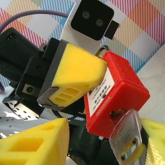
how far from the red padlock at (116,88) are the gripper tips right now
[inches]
0.9
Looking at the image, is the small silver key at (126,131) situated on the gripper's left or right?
right
